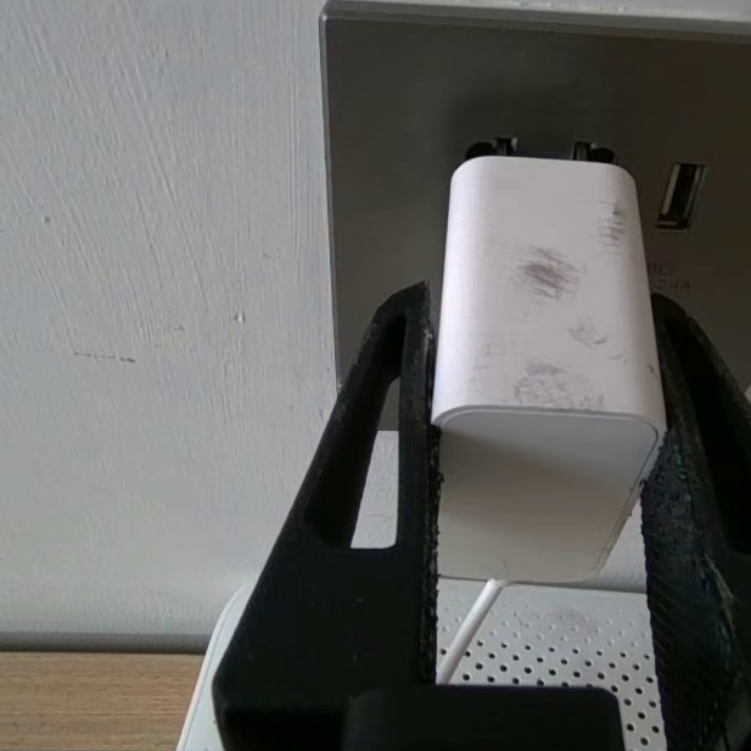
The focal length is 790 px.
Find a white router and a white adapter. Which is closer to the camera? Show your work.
White router: at (559, 654), depth ≈ 21.5 cm
White adapter: at (545, 312), depth ≈ 10.7 cm
Depths: 10.7 < 21.5
Closer to the camera: white adapter
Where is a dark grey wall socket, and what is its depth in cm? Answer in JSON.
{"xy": [412, 143], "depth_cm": 13.1}
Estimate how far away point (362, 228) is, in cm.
14.2
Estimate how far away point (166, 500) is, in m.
0.205
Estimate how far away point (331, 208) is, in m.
0.139
